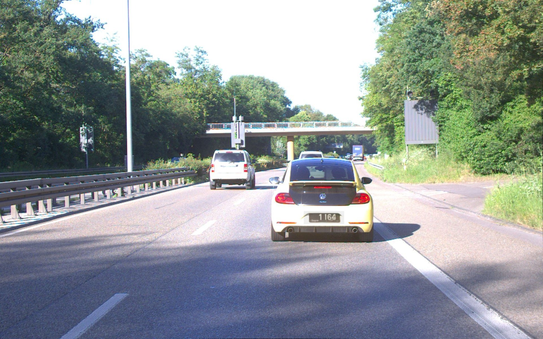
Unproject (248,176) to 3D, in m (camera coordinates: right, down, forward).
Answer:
(-0.90, 0.44, 41.72)

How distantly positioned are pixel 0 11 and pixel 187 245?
59.8 meters

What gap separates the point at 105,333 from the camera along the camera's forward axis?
27.6 feet

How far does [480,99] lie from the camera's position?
44.8m

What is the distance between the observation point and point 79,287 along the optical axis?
37.3ft

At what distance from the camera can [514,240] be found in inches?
716

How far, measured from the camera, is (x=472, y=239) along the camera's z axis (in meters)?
18.3

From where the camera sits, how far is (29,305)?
32.9ft

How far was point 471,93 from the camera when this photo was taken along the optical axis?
4911 centimetres

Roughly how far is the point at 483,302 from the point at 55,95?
68.5 m

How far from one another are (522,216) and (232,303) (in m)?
13.2

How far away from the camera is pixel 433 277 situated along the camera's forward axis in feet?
41.2

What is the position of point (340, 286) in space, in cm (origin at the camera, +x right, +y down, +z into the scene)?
(84, 142, 1146)

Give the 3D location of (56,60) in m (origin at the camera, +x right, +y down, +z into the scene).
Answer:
(-16.36, -8.05, 74.29)

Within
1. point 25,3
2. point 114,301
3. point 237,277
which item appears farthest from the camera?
point 25,3

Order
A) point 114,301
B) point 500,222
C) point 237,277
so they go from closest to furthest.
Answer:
point 114,301 < point 237,277 < point 500,222

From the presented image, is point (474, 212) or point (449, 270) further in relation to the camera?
point (474, 212)

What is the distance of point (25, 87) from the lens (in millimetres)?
77629

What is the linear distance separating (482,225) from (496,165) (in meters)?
23.0

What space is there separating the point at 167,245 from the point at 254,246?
4.96 feet

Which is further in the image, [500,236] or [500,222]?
[500,222]

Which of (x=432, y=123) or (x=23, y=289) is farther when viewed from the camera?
(x=432, y=123)

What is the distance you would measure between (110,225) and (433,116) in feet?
138
